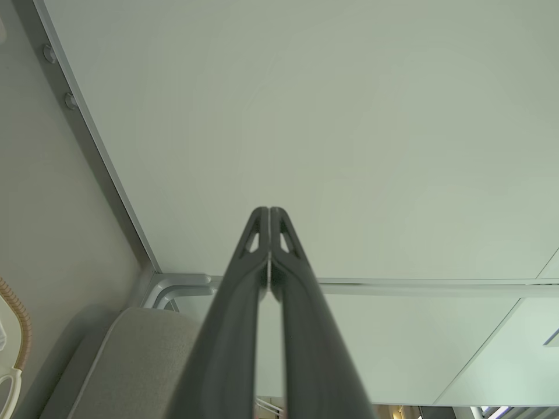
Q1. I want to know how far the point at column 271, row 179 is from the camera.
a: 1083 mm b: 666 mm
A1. b: 666 mm

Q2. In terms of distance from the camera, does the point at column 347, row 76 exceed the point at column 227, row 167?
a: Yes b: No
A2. b: No

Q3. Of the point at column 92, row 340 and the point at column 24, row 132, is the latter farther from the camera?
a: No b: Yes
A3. a: No

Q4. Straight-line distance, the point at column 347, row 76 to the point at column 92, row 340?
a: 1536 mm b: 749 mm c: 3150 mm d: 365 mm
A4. b: 749 mm

